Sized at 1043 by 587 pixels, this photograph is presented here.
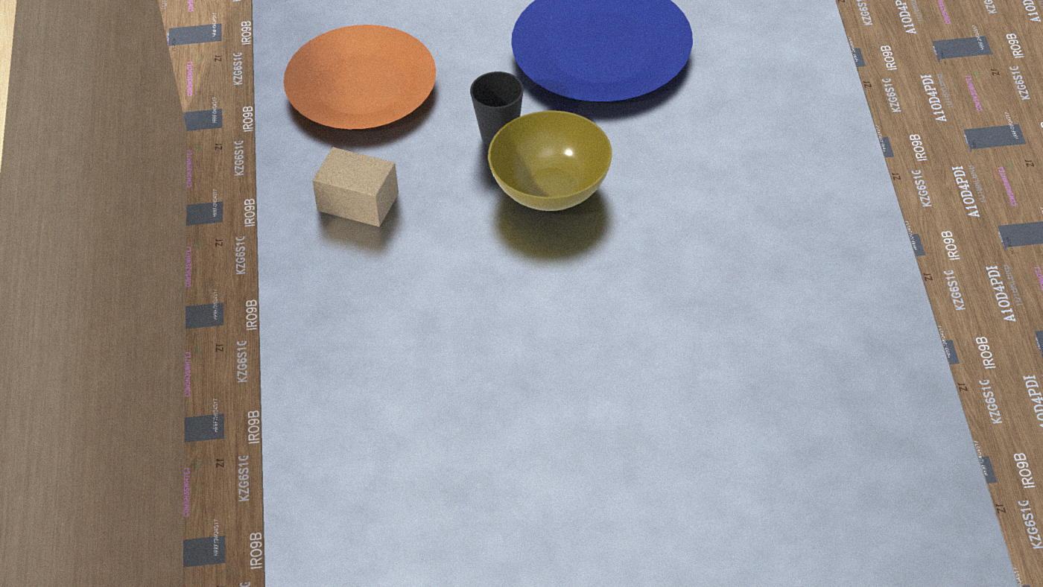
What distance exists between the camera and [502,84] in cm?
276.2

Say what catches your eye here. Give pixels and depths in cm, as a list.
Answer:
- cup [496, 102]: 278.2 cm
- bowl [550, 159]: 274.8 cm

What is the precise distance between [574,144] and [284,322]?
0.470m

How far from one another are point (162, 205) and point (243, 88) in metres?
0.595

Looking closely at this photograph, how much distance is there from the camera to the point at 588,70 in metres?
2.867

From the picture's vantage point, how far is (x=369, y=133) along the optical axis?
2804 millimetres

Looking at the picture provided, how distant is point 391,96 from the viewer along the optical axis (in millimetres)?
2846

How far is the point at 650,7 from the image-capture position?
9.639ft

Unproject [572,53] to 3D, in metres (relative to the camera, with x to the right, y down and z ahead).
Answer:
(0.073, -0.343, 2.892)

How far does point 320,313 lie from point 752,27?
0.789 m

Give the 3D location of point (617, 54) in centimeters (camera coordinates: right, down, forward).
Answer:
(13.7, -34.1, 288.7)

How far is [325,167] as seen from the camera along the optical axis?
267.9 cm

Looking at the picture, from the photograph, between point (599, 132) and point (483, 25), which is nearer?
point (599, 132)

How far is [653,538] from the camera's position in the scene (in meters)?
2.347

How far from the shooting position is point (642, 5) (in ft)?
9.654

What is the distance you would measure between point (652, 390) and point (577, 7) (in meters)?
0.710

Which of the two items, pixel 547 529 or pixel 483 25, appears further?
pixel 483 25

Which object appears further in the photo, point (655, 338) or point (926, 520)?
point (655, 338)
